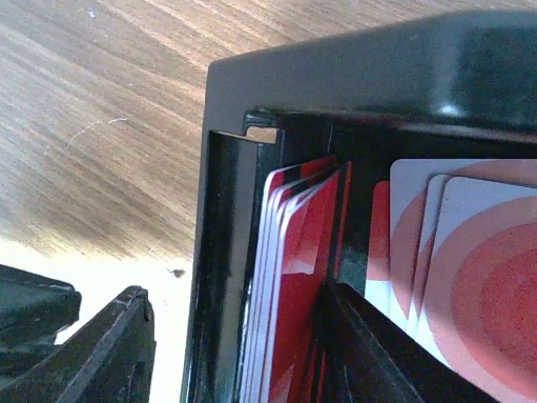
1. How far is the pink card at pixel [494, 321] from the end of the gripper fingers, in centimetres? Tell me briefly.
From the fingertips, the distance to the pink card at pixel [494, 321] comes to 5.8 centimetres.
